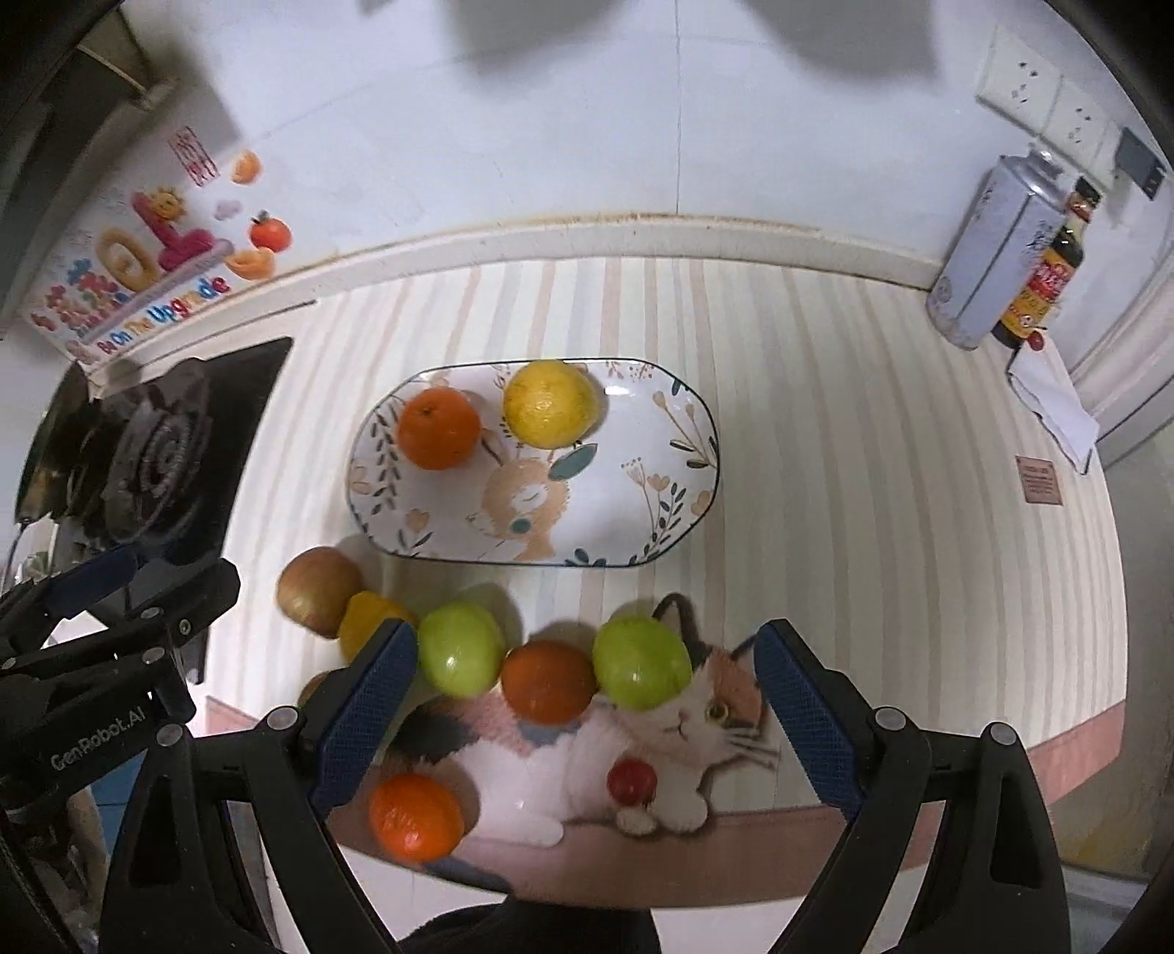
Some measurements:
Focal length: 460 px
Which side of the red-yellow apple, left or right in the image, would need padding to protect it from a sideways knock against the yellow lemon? right
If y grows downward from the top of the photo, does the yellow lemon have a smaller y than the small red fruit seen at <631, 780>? yes
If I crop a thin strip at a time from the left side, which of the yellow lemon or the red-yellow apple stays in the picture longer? the yellow lemon
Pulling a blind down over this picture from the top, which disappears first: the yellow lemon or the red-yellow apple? the yellow lemon
